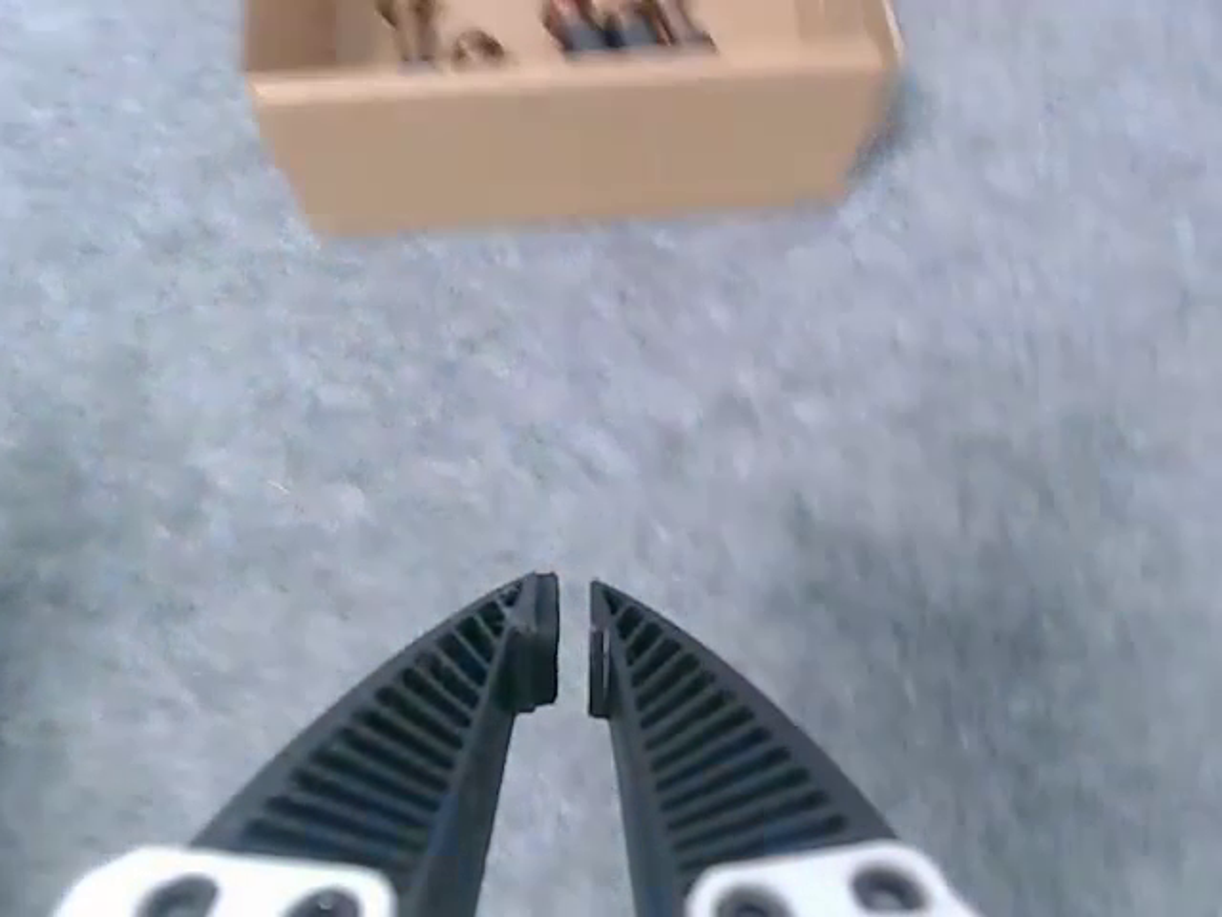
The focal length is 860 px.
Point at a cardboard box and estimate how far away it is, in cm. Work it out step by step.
Location: (757, 123)
Endpoints: (258, 117), (883, 117)
Apparent span = 883 - 258 = 625 px
Actual span ≈ 18.9 cm
Depth = focal length * actual span / apparent span = 860 * 18.9 / 625 = 26.0 cm
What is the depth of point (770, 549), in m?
0.26
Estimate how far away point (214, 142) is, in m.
0.33
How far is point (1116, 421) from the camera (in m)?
0.28
